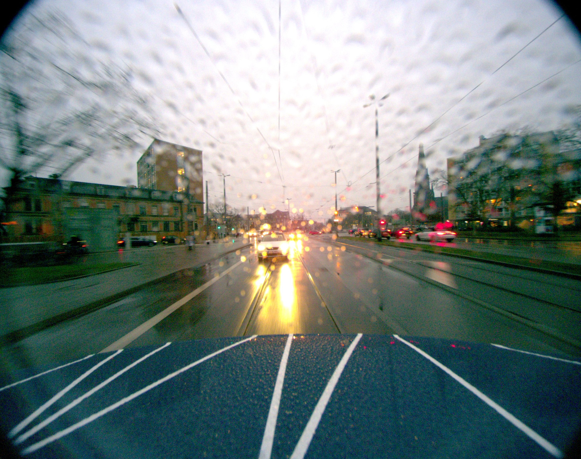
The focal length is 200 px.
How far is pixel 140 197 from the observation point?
2039 inches

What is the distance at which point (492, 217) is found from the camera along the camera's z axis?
182 ft

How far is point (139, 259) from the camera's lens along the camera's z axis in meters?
13.5

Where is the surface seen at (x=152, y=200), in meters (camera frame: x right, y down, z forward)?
(-36.67, -8.21, 53.74)

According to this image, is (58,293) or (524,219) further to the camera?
(524,219)

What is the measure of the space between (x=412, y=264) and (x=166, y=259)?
14.1 meters

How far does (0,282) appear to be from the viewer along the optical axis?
748cm

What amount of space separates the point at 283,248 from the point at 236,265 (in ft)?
8.50

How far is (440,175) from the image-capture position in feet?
171

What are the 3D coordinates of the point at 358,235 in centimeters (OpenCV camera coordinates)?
(1117, 67, 3385)

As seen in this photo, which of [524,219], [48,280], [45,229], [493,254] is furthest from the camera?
[524,219]

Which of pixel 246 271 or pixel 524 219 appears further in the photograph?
pixel 524 219

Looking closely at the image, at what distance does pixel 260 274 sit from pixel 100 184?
2434 inches

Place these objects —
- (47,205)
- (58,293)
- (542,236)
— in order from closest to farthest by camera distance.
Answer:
(58,293) → (542,236) → (47,205)

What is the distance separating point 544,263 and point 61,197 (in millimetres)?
67638

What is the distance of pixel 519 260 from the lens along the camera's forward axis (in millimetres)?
8604

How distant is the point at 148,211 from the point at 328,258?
57.8 metres

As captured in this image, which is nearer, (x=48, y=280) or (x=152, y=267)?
(x=48, y=280)

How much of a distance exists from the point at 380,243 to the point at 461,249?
679 cm

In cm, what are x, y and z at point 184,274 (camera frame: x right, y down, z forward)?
(-461, 183, 878)

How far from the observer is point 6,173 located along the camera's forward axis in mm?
9016

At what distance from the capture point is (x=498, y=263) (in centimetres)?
802

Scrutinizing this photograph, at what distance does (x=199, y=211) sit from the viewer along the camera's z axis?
61.7 m
